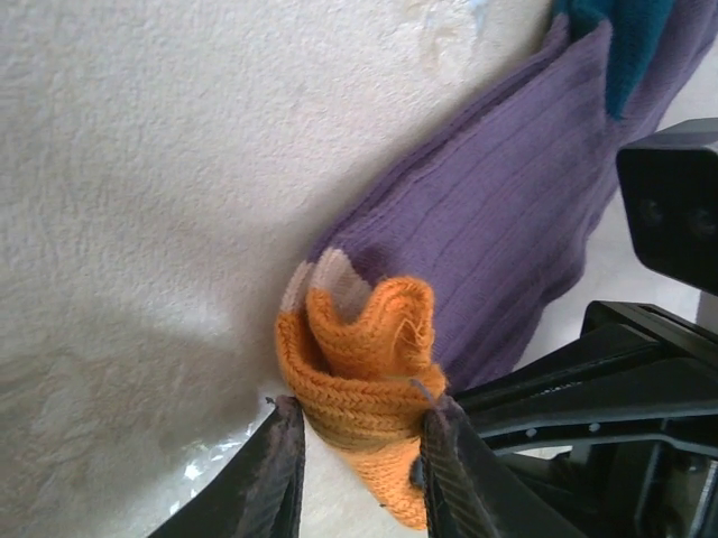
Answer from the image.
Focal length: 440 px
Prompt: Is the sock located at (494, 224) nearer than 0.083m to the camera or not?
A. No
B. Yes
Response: A

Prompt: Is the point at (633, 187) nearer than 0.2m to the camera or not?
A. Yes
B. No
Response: A

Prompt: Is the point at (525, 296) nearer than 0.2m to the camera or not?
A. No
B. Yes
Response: B

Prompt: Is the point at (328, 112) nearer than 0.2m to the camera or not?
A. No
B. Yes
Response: B

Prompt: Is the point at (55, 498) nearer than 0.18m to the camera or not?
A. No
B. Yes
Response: B

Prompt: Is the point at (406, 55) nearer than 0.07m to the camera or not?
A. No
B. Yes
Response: A

